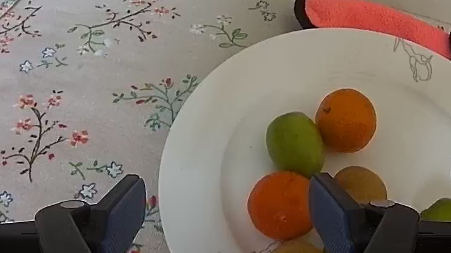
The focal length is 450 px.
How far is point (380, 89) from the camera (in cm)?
27.0
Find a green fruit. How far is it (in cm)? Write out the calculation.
Position in the image: (293, 141)
Endpoints: (267, 144), (323, 144)
Apparent size = 323 - 267 = 56 px
Physical size ~ 2.9 cm
Depth = focal length * physical size / apparent size = 450 * 2.9 / 56 = 23.3 cm
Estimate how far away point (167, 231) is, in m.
0.204
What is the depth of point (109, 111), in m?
0.266
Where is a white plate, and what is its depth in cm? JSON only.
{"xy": [431, 109], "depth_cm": 25.8}
